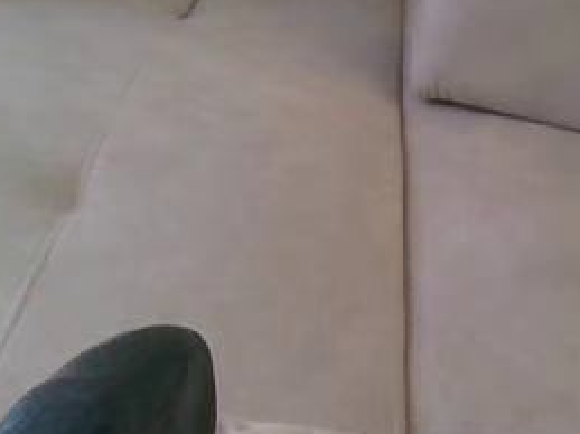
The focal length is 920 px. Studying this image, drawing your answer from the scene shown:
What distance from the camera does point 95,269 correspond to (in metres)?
0.740

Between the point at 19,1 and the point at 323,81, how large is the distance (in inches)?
13.77

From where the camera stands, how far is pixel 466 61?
3.434 ft

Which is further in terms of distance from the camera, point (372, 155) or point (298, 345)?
point (372, 155)

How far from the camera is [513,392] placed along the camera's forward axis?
2.419 feet

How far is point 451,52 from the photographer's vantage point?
104.4cm

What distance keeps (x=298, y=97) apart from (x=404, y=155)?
0.132 metres

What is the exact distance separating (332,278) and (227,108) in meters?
0.258

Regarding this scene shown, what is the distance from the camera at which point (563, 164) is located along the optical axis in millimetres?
1002

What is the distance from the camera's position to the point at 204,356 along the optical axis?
4.01 inches

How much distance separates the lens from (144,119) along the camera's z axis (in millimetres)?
920

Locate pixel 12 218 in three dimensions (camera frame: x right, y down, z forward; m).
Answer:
(-0.222, 0.002, 0.771)

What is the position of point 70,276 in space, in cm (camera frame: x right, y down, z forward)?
(-16.6, 4.6, 72.7)

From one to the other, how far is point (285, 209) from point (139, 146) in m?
0.150

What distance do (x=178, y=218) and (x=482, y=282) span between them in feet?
0.927

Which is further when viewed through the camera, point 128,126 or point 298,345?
point 128,126

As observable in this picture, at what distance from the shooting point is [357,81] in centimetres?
108.4

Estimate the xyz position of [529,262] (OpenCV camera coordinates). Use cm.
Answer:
(23.2, 4.5, 86.4)

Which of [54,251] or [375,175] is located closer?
[54,251]

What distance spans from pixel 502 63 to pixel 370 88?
158mm

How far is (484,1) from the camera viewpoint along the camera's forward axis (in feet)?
3.343
